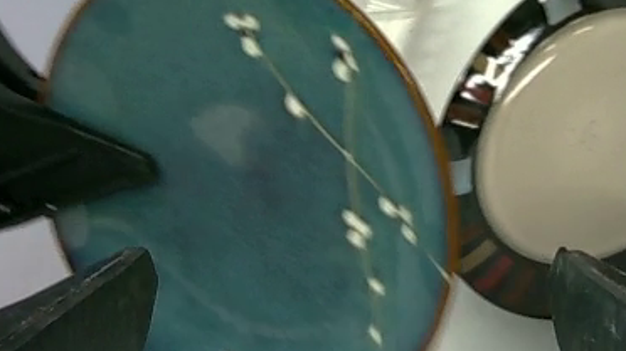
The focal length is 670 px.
<question>how far till the fingertips are even with the plate at <298, 220>
Measure in inches.</question>
<answer>3.1 inches.</answer>
<question>Are the gripper and the plate at <298, 220> aligned to within 2 inches?</question>
<answer>No.</answer>
